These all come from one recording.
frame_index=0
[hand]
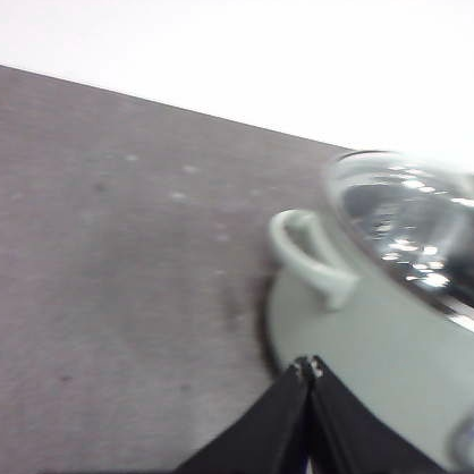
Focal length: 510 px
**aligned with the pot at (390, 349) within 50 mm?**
No.

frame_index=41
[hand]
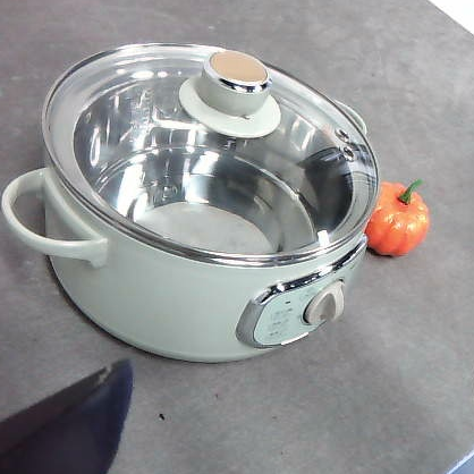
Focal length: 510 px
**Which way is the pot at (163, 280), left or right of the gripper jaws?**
Left.

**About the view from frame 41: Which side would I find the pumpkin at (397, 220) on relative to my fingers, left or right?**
Right.

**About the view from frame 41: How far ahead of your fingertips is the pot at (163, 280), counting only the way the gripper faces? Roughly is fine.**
~183 mm.

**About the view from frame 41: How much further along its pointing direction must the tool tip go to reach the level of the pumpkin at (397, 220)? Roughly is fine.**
~391 mm.

